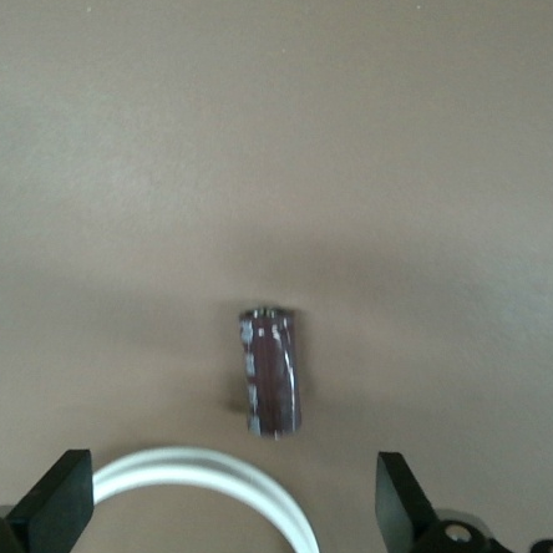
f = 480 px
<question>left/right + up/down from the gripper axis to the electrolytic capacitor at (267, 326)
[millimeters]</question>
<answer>right: 12 millimeters and up: 39 millimeters</answer>
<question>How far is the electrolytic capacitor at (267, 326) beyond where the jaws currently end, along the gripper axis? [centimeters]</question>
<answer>~8.2 centimeters</answer>
